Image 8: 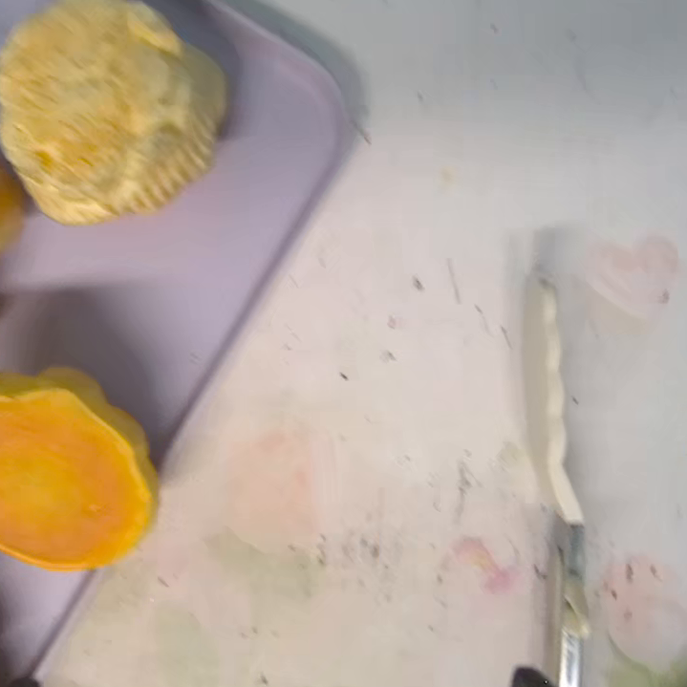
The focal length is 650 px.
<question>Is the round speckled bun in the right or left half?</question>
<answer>left</answer>
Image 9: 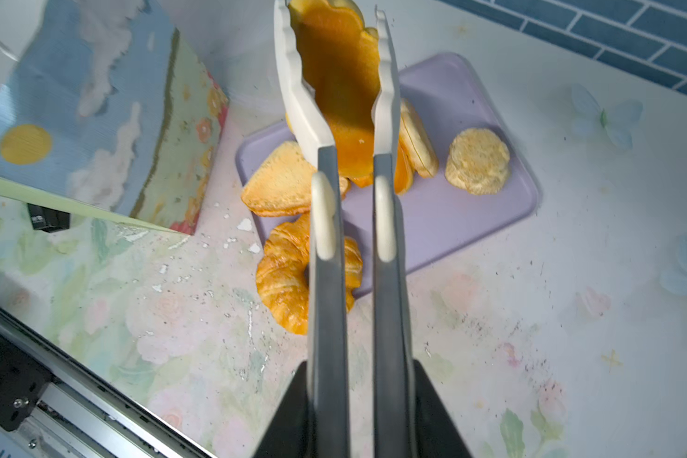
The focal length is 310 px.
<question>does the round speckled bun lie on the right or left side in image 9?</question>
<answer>right</answer>
